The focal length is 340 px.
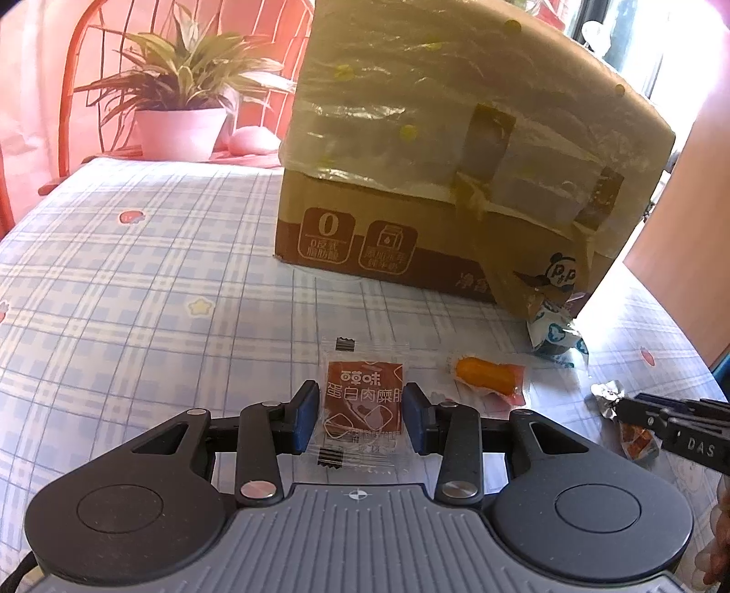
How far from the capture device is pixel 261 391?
0.563 feet

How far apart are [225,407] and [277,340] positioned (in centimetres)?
5.5

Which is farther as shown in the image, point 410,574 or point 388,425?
point 388,425

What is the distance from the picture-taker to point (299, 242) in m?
0.236

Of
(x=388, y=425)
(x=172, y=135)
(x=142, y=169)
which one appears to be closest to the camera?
(x=388, y=425)

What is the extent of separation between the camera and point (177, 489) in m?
0.055

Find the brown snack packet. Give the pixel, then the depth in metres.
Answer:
[363, 397], 0.153 metres

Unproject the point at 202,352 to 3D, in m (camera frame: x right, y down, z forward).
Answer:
(-0.090, 0.025, 0.179)

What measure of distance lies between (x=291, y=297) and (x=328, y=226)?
5.5 cm

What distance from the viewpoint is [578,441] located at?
0.231ft

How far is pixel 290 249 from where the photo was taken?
0.240m

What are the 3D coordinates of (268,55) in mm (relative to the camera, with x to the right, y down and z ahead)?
(-131, -363, 376)

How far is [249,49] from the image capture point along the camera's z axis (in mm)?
356

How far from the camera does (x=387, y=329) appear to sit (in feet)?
0.748

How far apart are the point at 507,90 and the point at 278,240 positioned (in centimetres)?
18.5

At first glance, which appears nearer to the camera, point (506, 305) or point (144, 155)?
point (506, 305)

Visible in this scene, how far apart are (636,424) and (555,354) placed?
0.296ft

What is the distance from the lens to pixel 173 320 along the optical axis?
18.9cm
